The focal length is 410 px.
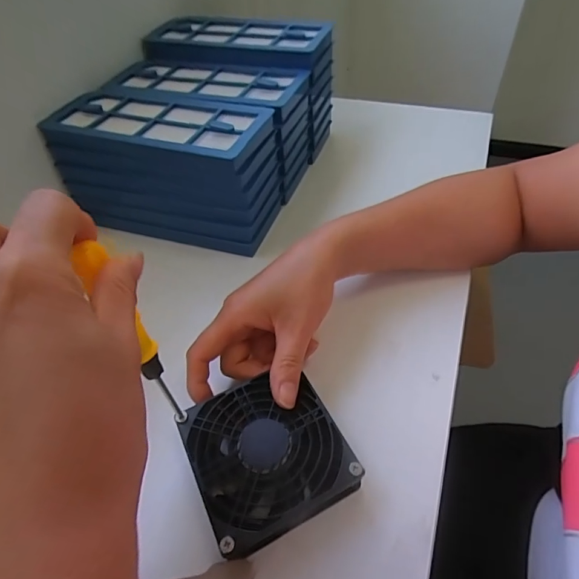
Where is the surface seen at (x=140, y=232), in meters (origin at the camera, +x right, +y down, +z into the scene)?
(-0.159, -0.061, 0.442)

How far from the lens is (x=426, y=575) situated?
23.4cm

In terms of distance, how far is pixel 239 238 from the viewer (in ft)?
1.318

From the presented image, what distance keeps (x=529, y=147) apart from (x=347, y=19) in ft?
3.905

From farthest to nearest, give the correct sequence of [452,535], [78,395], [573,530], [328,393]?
[452,535], [328,393], [573,530], [78,395]

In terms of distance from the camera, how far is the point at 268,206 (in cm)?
43.5

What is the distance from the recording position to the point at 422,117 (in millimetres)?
612

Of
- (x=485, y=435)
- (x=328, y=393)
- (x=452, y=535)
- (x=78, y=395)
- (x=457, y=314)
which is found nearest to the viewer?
(x=78, y=395)

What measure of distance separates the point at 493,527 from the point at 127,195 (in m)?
0.511

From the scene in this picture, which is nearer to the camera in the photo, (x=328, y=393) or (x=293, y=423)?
(x=293, y=423)

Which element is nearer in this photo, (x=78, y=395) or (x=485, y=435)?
(x=78, y=395)

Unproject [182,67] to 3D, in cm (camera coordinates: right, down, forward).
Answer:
(-12.2, -25.4, 47.3)

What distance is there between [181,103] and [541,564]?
0.527 meters

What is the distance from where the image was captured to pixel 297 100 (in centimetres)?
44.4

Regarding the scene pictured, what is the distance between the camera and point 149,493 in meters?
0.279

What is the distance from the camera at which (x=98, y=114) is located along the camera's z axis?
0.396 meters

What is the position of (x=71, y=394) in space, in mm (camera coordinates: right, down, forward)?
(-64, 31, 122)

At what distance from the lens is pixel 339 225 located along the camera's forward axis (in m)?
0.322

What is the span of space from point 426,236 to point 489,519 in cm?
32.2

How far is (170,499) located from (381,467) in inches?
5.61

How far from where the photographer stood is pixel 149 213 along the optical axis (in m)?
0.416

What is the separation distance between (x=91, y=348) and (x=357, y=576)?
206mm
